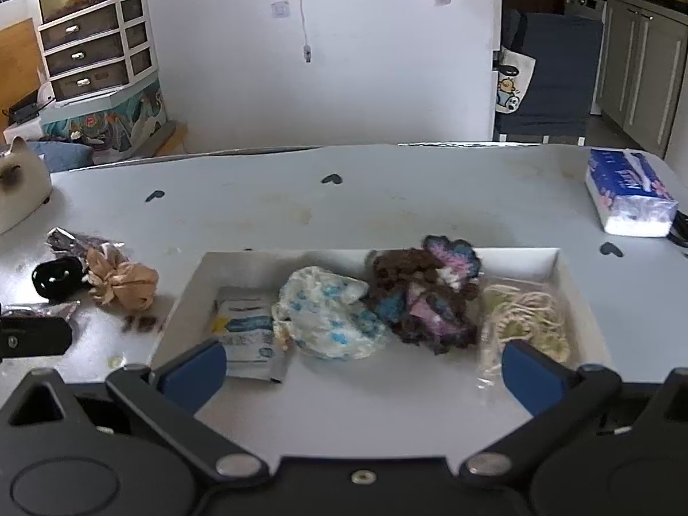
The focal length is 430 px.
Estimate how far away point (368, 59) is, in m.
1.298
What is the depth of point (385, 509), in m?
0.048
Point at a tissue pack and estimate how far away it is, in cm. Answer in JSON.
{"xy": [631, 195], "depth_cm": 40.2}
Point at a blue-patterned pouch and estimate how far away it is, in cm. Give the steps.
Pixel: (330, 310)
Edge pixels: (278, 300), (386, 333)
Span in pixels = sqrt((386 - 278)**2 + (333 - 300)**2) = 113 px
Actual span ~ 8.9 cm
Distance from the camera = focal length * actual span / span in pixels = 430 * 8.9 / 113 = 33.9 cm
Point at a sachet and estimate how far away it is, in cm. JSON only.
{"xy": [247, 333], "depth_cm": 34.1}
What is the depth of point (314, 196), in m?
0.531
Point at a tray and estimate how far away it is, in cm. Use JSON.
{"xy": [549, 267], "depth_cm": 35.4}
